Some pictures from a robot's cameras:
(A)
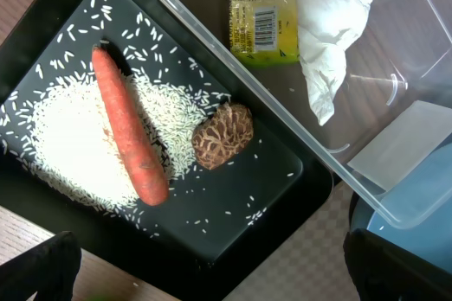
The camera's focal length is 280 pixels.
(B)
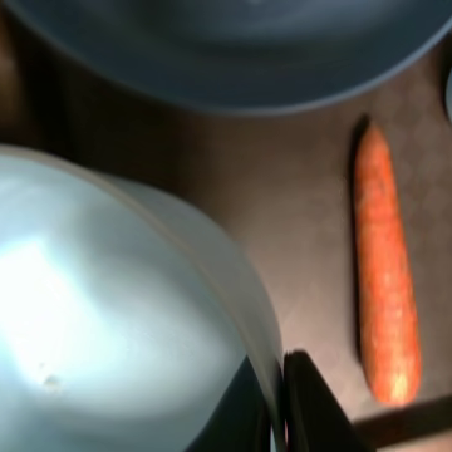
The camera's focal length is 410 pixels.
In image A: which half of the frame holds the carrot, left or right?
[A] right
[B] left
B

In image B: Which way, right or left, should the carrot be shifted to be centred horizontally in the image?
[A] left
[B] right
A

